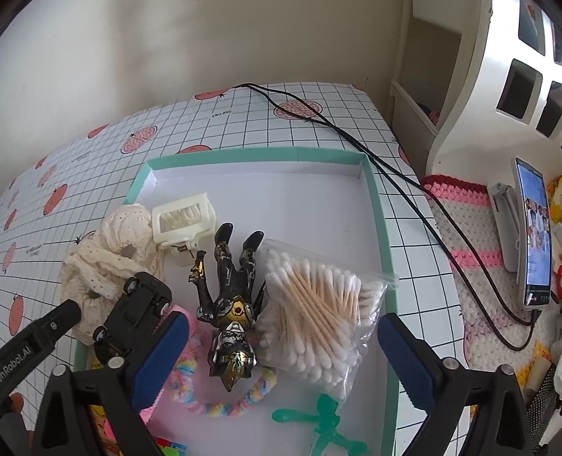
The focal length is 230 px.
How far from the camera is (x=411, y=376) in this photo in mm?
64

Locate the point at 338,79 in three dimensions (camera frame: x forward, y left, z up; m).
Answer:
(0.407, -0.118, 0.312)

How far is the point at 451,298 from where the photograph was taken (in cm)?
15.2

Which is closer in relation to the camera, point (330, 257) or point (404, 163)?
point (330, 257)

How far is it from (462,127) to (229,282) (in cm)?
25.1

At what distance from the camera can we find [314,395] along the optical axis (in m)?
0.12

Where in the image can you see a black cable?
(410, 190)

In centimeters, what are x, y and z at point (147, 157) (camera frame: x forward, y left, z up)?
(28.2, 18.7, 10.3)

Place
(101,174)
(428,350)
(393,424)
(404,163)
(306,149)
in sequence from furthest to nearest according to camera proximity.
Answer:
(101,174)
(404,163)
(306,149)
(393,424)
(428,350)

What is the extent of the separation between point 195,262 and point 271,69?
42.9 cm

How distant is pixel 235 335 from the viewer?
12.1 centimetres

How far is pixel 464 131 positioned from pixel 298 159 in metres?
0.18

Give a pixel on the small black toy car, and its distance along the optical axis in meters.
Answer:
(136, 312), 0.125 meters

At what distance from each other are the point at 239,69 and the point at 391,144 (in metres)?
0.34

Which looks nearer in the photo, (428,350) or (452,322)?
(428,350)

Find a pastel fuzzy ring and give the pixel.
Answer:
(220, 407)

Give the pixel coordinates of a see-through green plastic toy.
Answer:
[323,430]

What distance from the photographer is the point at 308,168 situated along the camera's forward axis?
22.4cm

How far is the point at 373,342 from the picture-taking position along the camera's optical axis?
0.14 metres

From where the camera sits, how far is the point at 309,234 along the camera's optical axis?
0.625 ft

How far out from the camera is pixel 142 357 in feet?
0.21
